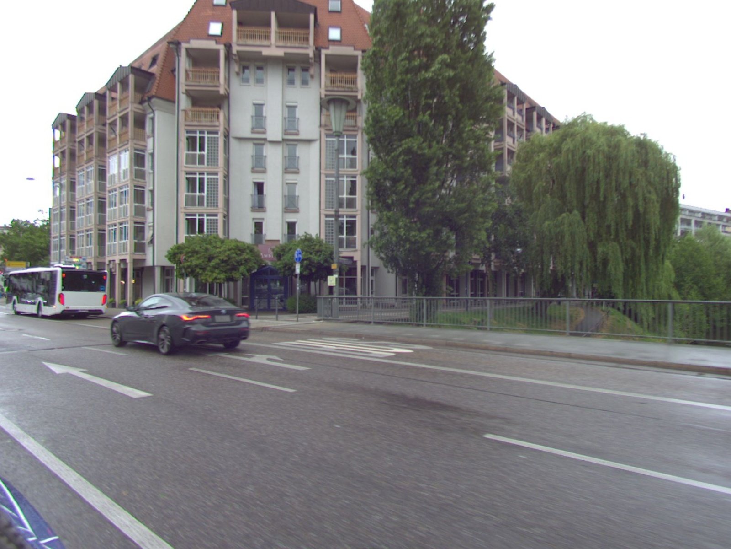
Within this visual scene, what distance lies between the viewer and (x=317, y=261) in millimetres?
26254

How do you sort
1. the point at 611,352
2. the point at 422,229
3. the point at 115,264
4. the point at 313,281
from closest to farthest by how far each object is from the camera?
the point at 611,352 → the point at 422,229 → the point at 313,281 → the point at 115,264

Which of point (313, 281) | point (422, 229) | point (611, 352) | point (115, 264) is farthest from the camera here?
point (115, 264)

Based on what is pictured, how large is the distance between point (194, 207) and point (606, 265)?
28726 mm

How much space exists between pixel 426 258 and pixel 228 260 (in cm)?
1231

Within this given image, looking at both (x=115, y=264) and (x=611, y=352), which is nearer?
(x=611, y=352)

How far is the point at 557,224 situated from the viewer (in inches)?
1217

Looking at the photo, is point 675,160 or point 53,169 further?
point 53,169

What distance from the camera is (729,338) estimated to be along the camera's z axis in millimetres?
9844

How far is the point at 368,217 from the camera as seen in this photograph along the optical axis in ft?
109

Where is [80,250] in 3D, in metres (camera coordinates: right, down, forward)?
(-26.16, -2.18, 42.29)

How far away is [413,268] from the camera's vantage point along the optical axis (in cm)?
2237

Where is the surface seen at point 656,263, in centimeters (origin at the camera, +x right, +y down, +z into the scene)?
(2123, -75, 3286)

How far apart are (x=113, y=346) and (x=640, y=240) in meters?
32.8

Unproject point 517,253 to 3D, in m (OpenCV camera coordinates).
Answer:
(9.79, -1.29, 29.16)

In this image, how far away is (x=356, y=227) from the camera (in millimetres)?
31951

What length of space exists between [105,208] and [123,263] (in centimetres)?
738

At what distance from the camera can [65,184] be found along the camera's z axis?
45587mm

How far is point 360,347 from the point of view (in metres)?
11.6

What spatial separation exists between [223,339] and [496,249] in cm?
2342

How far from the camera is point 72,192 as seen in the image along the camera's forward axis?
155ft

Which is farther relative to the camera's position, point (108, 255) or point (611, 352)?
point (108, 255)

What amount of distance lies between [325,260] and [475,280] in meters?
22.9
